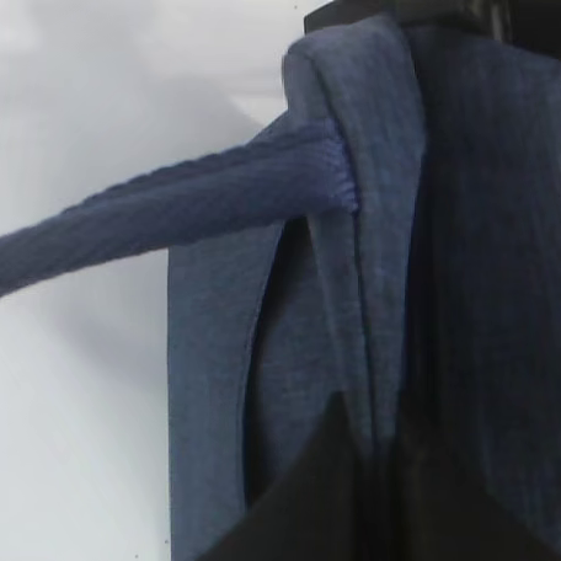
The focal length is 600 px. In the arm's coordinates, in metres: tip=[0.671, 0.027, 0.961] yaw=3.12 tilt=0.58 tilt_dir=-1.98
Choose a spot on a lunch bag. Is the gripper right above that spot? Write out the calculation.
Lunch bag: pixel (459, 306)
Spot straight below the gripper: (277, 400)
Error right in the image ≈ 0.014 m
Error up in the image ≈ 0.025 m
Image right, in the arm's axes = (cos(yaw), sin(yaw)) = (cos(3.12), sin(3.12)) = (-1.000, 0.022)
Image up, in the arm's axes = (-sin(yaw), cos(yaw)) = (-0.022, -1.000)
Move = error right × image right + error up × image up = 0.014 × (-1.000, 0.022) + 0.025 × (-0.022, -1.000) = (-0.015, -0.025) m
Target = tip + move = (0.671, 0.027) + (-0.015, -0.025) = (0.656, 0.002) m
Length of the move = √((-0.015)² + (-0.025)²) = 0.029 m
Lined up (within 0.02 m)? 0.029 ≥ 0.02, so no
